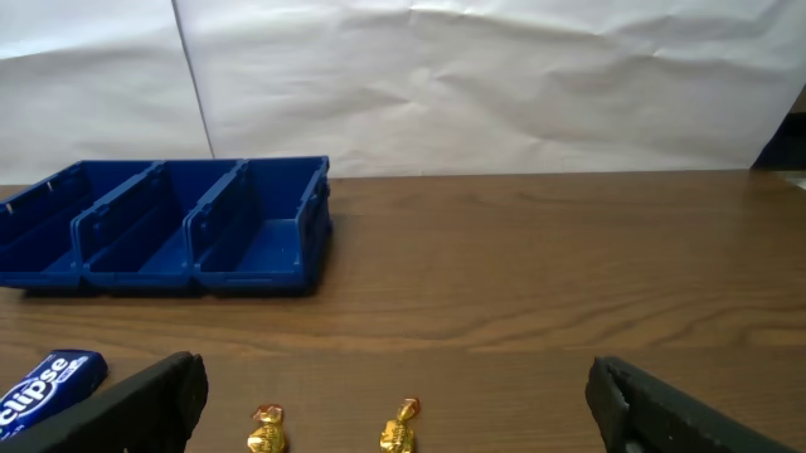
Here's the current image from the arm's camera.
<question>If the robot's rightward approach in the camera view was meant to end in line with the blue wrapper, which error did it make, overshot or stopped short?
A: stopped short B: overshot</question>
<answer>B</answer>
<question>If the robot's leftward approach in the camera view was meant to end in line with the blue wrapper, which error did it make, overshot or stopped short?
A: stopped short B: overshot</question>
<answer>A</answer>
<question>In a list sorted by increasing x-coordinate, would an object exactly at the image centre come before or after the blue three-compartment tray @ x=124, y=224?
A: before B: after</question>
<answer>B</answer>
